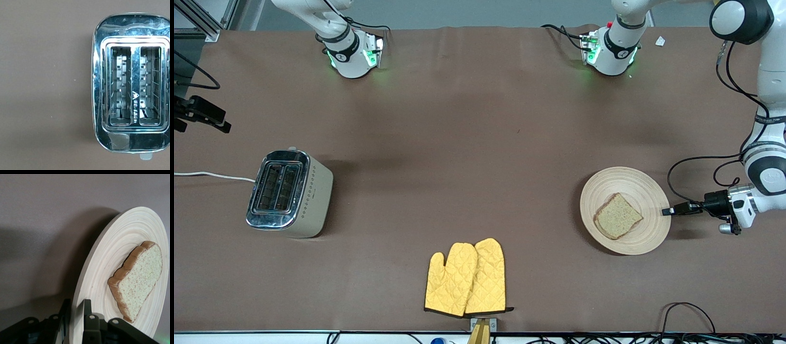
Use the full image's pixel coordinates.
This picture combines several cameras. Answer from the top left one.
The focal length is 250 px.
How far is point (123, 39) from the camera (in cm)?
42.3
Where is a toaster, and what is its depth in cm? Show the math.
Pixel: (134, 89)
Endpoints: (135, 13), (135, 152)
Apparent size = 152 - 13 = 139 px
Actual size ~ 24.4 cm
Distance = focal length * actual size / apparent size = 250 * 24.4 / 139 = 43.9 cm
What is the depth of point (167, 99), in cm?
44.4
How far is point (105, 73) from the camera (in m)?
0.435
